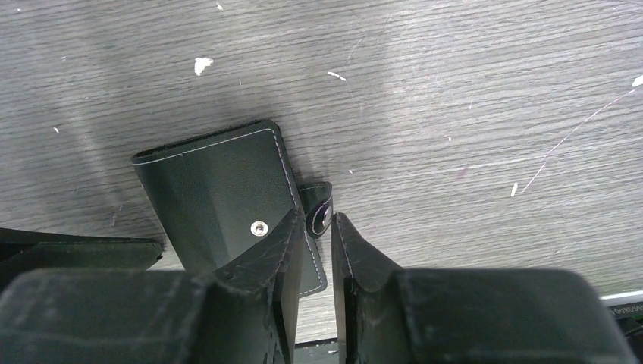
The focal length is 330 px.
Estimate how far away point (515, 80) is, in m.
0.168
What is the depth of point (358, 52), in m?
0.159
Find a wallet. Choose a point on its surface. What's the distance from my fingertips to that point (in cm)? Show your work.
Where the fingertips would meet: at (316, 220), depth ≈ 14.9 cm
Wallet: at (217, 178), depth ≈ 16.3 cm
Ahead = object depth - fingertip depth = 16.3 - 14.9 = 1.4 cm
Right of the fingertips ≈ -4.9 cm
Down from the fingertips ≈ -1.9 cm
Straight-line distance = √(ahead² + right² + down²) = √(1.4² + (-4.9)² + (-1.9)²) = 5.4 cm
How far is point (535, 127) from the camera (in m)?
0.179
